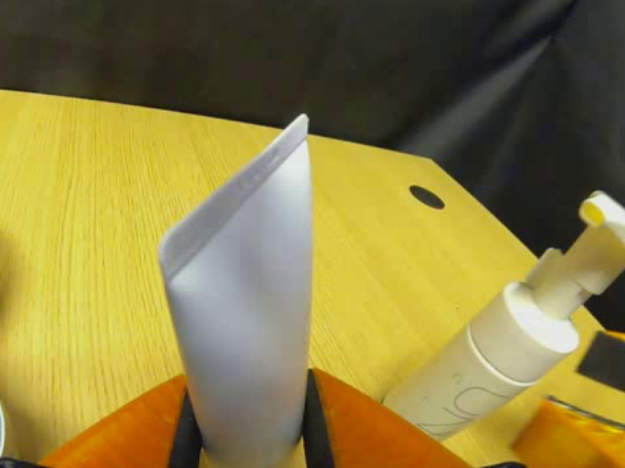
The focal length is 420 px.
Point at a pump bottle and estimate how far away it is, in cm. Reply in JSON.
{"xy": [516, 339], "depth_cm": 12.6}
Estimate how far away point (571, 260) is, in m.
0.116
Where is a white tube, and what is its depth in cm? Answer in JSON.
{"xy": [240, 247], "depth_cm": 7.3}
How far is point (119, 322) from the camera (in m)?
0.210
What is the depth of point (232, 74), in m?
0.471
